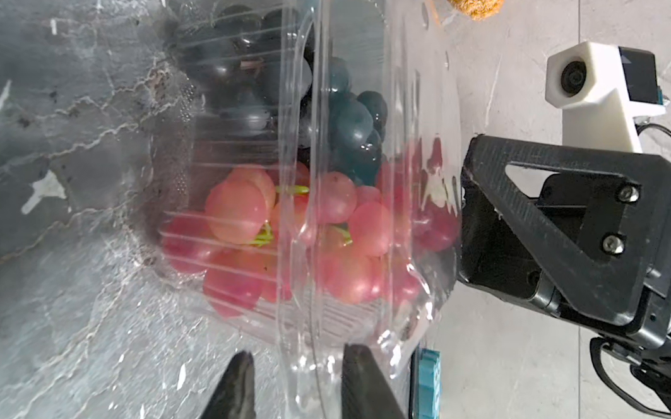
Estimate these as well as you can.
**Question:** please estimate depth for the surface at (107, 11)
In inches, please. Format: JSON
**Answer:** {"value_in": 4.2}

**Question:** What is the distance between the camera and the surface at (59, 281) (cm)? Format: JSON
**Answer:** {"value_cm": 10.3}

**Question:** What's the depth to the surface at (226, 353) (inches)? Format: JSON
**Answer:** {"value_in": 6.8}

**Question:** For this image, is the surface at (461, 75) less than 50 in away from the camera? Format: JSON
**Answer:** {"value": true}

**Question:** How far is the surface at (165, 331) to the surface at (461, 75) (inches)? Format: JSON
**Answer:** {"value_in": 21.5}

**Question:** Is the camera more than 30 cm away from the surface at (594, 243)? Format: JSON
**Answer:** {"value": false}

